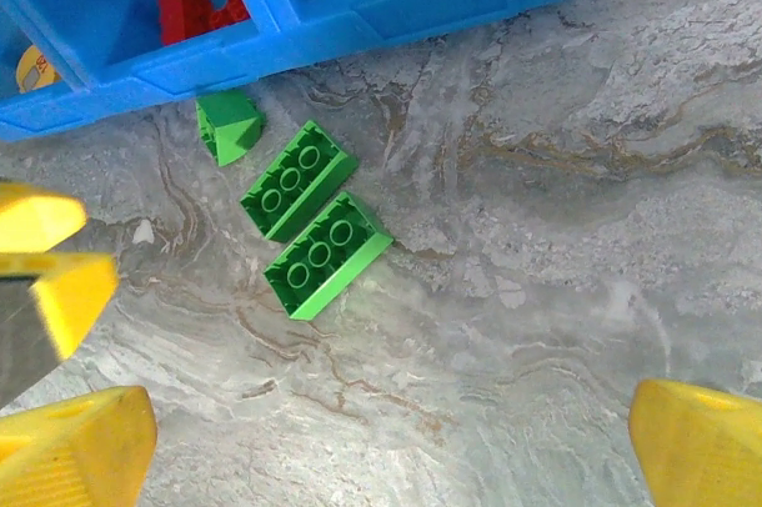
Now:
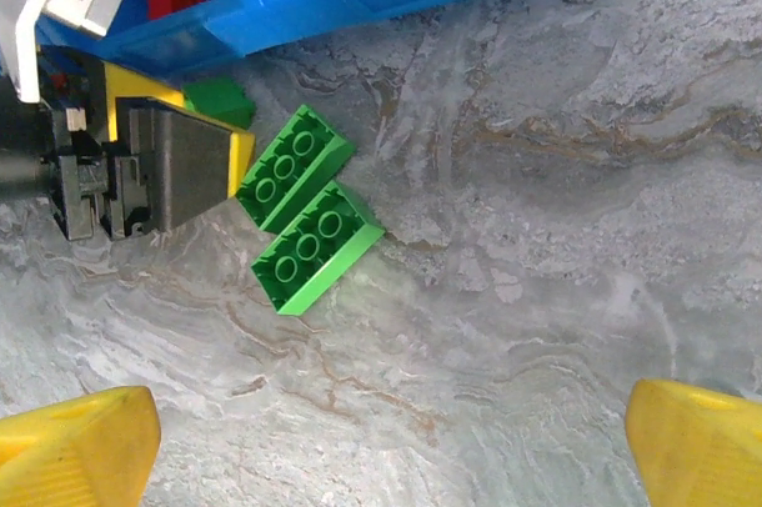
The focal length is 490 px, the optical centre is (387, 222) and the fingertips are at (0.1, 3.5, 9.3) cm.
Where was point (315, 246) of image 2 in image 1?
[327, 254]
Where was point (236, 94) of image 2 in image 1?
[247, 106]
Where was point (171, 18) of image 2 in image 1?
[186, 44]
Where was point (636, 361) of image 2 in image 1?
[633, 363]
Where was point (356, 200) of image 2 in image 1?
[366, 210]
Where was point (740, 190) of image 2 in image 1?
[729, 203]
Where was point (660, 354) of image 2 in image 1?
[655, 356]
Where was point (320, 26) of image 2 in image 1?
[333, 52]
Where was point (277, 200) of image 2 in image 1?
[283, 210]
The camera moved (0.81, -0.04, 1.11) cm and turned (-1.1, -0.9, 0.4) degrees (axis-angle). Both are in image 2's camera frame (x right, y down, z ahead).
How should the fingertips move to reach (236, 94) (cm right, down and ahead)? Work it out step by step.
Match in image 1: (247, 106)
Lens distortion: small
Corrected for the turn = (247, 106) rotated by (1.1, 0.9, -0.4) degrees = (254, 98)
Parallax in x = 254 - 236 = 18 px
Pixels from centre = 254 - 387 = -133 px
Depth = (focal length · move right - pixels from centre · move ahead) / parallax = (490 · 0.81 - (-133) · 1.11) / 18 = (396.9 - (-147.63)) / 18 = 544.53 / 18 = 30.3 cm
Right of the camera = (x - centre x) · depth / focal length = (236 - 387) · 30.3 / 490 = -9.3 cm
Down from the camera = (y - centre y) · depth / focal length = (94 - 222) · 30.3 / 490 = -7.9 cm
Offset = (right, down, depth) - fingertips = (-9.3, -7.9, 30.3) - (0.1, 3.5, 9.3) = (-9.4, -11.4, 21.0) cm
Between the fingers? no
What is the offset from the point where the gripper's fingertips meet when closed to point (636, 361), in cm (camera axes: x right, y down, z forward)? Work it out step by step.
Match in image 1: (633, 363)
Lens distortion: small
Corrected for the turn = (633, 363) rotated by (1.1, 0.9, -0.4) degrees = (642, 352)
Parallax in y = 352 - 361 = -9 px, too small to triangulate
Depth ≈ 18.5 cm
Right of the camera = (x - centre x) · depth / focal length = (636 - 387) · 18.5 / 490 = 9.4 cm
Down from the camera = (y - centre y) · depth / focal length = (361 - 222) · 18.5 / 490 = 5.2 cm
Offset = (right, down, depth) - fingertips = (9.4, 5.2, 18.5) - (0.1, 3.5, 9.3) = (9.3, 1.7, 9.2) cm
Between the fingers? no
